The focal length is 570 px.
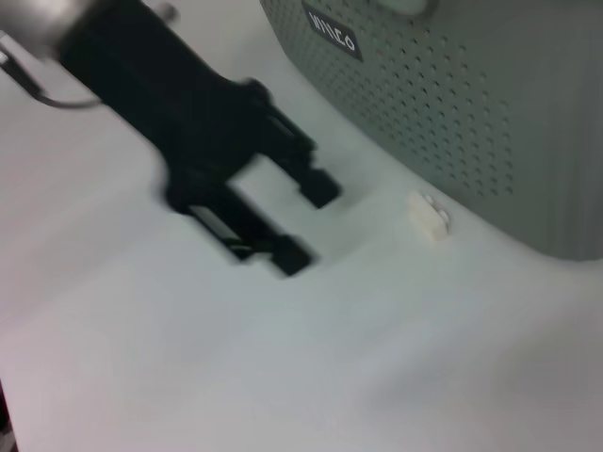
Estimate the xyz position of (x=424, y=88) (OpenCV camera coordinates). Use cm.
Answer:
(5.8, -7.0, 28.5)

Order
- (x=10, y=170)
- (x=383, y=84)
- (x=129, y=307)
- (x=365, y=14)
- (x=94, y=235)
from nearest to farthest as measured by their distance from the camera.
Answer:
(x=365, y=14) → (x=383, y=84) → (x=129, y=307) → (x=94, y=235) → (x=10, y=170)

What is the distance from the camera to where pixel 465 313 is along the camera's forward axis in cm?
32.5

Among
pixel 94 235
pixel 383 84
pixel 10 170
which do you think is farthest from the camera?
pixel 10 170

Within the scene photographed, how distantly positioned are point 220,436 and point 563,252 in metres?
0.218

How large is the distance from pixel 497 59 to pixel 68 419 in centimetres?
33.7

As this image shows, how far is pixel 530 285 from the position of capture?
0.321 meters

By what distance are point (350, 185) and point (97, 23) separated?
0.197 meters

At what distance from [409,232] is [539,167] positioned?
0.396ft

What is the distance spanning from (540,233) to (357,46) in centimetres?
14.0

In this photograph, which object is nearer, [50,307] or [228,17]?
[50,307]

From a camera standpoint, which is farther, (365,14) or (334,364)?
(334,364)

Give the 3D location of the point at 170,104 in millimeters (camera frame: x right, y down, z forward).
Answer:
(-66, -60, 276)

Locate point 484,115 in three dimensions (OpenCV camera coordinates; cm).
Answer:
(8.0, -5.1, 25.9)

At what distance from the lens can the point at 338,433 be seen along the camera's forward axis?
1.027ft

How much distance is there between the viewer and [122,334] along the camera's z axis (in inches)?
15.71

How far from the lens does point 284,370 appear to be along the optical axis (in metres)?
0.344

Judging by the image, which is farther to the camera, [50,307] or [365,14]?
[50,307]

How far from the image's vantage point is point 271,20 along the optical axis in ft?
1.476

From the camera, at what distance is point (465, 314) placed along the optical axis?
325mm

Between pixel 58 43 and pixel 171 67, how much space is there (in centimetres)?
5.0

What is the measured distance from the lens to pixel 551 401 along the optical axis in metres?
0.287

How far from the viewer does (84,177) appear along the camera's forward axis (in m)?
0.505
